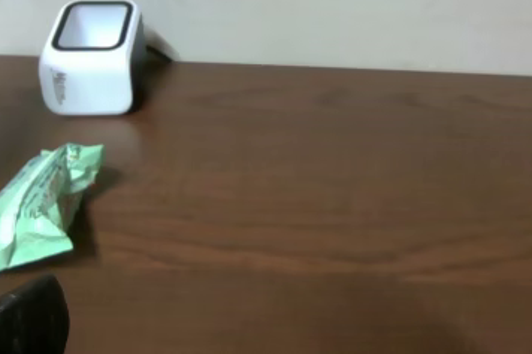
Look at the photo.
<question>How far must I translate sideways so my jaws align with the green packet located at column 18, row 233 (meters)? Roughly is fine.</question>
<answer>left 0.18</answer>
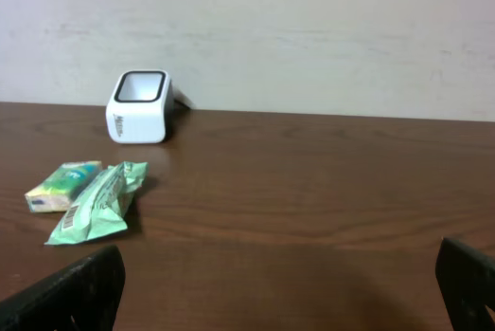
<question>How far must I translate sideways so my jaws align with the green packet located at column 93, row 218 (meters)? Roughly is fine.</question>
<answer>left 0.18</answer>
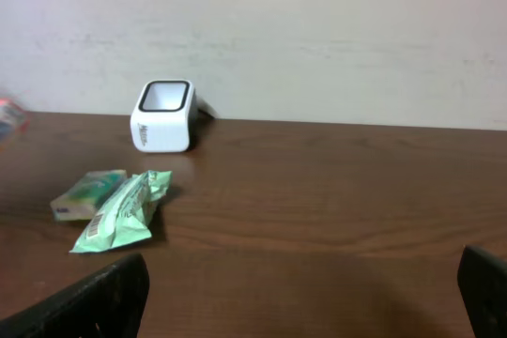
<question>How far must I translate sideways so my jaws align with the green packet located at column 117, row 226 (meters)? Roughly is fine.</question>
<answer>left 0.18</answer>
